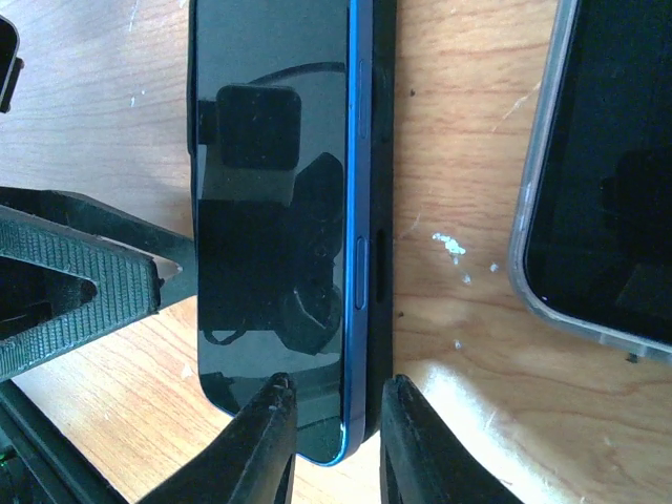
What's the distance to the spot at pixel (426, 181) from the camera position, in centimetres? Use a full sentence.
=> The z-distance from the camera to the spot at pixel (426, 181) is 10.8 cm.
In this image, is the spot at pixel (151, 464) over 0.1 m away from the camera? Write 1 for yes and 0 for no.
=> 1
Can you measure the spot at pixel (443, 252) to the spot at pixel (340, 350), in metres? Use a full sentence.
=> Measured point to point, the spot at pixel (443, 252) and the spot at pixel (340, 350) are 0.036 m apart.
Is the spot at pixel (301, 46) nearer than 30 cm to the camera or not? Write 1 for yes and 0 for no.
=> 1
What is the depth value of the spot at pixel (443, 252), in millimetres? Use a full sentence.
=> The z-distance from the camera to the spot at pixel (443, 252) is 106 mm.
